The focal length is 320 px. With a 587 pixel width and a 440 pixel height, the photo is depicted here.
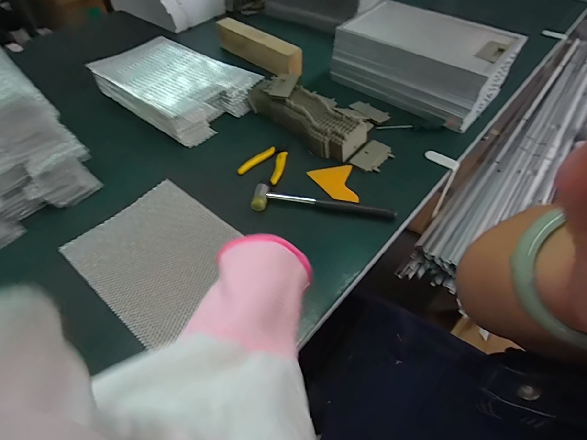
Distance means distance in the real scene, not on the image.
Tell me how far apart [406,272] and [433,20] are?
575mm

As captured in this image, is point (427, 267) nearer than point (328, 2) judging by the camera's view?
Yes

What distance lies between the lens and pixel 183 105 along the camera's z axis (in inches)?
25.12

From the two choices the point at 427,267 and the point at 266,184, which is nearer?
the point at 266,184

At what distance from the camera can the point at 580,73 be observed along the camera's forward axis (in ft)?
3.24

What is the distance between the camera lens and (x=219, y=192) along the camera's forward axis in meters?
0.58

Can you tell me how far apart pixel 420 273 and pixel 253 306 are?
0.59m

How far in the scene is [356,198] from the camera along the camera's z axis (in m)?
0.56

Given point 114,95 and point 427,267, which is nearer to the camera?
point 427,267

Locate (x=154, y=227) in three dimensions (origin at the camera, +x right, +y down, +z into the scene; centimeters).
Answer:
(-22.9, 1.3, 53.1)

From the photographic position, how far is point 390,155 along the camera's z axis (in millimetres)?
624

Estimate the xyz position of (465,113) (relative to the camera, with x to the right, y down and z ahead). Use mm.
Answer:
(336, -208, 634)

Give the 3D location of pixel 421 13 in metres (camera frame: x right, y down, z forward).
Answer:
(0.299, -0.485, 0.760)

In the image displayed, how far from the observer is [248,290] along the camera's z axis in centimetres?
16.3

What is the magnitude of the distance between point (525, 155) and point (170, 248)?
815mm

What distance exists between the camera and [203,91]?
0.67 meters

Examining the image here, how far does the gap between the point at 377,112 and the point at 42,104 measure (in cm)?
59.1

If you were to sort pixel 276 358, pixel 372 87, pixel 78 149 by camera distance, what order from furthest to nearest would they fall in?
pixel 372 87 → pixel 78 149 → pixel 276 358

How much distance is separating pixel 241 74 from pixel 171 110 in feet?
0.57

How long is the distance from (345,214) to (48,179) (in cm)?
48.4

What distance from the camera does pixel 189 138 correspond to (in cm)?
64.6

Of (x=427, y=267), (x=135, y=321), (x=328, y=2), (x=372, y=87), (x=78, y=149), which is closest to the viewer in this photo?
(x=135, y=321)

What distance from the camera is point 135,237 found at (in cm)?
51.9
